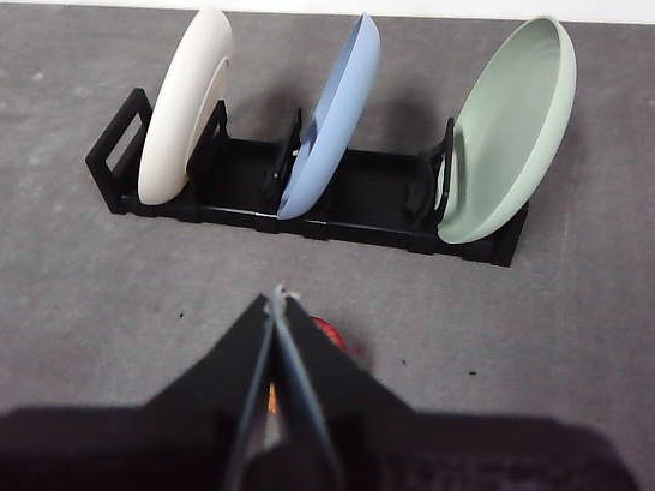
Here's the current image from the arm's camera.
**wrist cam: the blue plate located at 349,83 above or below the jaws' center line, how far
(Unit: cm)**
0.9 up

**left or right for the sage-green plate located at 515,113**
right

**Checking alignment with the blue plate located at 349,83: does the arm go left or right?**
right

**Advance the TCP 47 centimetres along its approach direction: would it remain short of the sage-green plate located at 515,113? Yes or no?**
no

**tcp to the blue plate located at 349,83 along the approach axis, how far
(Unit: cm) Number only.**
29.2

